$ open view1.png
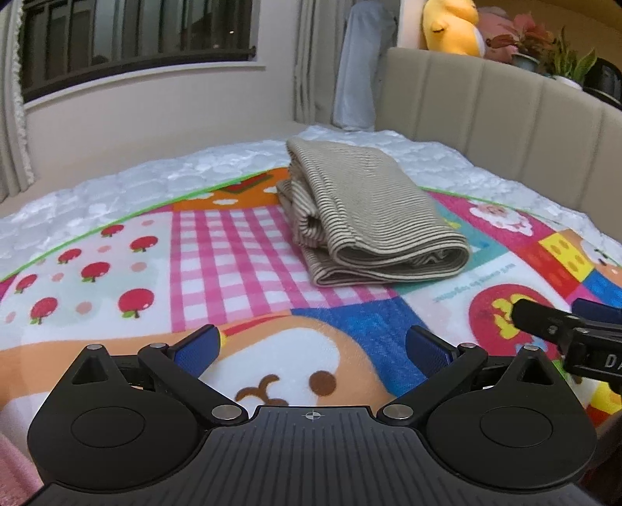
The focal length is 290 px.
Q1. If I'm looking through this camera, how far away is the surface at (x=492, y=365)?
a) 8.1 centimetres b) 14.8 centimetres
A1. a

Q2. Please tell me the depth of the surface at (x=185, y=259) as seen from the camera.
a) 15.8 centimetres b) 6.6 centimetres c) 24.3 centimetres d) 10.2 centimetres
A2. c

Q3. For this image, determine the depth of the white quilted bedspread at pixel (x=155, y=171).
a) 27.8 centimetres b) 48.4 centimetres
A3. b

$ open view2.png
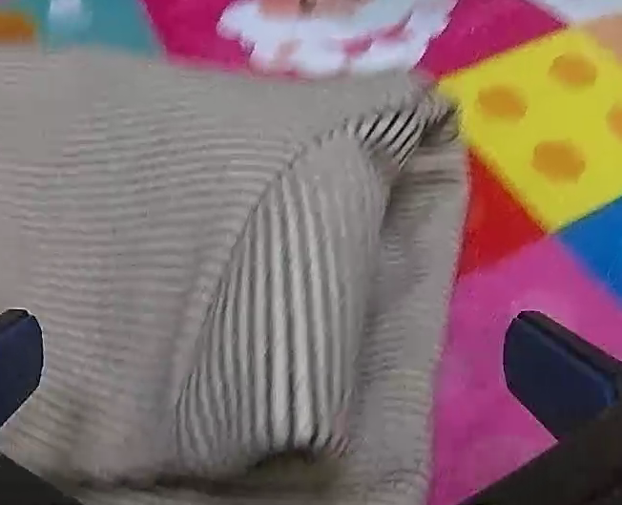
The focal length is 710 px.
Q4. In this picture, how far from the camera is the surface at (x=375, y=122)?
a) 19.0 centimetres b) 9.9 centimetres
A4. a

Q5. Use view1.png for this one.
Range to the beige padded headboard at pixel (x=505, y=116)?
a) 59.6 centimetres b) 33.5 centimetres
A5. a

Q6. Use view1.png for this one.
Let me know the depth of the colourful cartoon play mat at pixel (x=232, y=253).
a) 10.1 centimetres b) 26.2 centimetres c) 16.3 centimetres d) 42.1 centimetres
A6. b

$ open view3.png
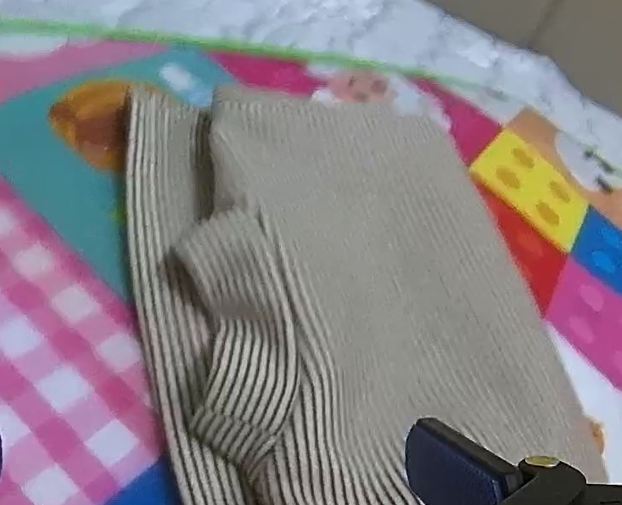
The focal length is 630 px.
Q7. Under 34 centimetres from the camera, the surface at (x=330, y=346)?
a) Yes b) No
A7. a

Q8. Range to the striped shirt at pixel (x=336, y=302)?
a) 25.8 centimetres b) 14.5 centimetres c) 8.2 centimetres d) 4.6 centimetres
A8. a

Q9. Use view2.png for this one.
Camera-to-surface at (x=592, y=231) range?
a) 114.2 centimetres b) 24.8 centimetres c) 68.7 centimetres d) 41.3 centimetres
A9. b

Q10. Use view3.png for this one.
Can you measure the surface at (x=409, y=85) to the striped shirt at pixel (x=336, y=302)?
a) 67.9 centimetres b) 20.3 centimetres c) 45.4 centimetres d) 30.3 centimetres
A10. d

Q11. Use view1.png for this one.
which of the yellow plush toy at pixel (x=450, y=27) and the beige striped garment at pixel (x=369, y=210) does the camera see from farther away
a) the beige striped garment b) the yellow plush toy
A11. b

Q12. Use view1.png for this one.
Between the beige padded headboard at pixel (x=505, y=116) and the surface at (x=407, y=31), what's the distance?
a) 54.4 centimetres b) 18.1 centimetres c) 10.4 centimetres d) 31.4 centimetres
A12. a

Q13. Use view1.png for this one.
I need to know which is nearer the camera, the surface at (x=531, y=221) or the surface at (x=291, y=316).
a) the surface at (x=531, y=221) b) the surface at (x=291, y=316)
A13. b

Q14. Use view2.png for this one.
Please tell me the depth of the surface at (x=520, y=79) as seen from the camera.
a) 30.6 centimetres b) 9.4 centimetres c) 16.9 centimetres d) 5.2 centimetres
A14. a

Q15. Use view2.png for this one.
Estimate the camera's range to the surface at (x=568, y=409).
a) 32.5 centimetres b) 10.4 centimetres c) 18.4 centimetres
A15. b

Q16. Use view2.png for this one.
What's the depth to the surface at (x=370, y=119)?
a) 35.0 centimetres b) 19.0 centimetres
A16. b

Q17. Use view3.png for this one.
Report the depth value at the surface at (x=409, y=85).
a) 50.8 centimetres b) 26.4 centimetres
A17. a

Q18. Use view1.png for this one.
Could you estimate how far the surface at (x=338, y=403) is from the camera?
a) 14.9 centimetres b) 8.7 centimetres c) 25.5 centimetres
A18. a

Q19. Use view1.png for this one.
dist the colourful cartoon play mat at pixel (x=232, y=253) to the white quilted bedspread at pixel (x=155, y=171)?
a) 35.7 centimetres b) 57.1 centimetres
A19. a

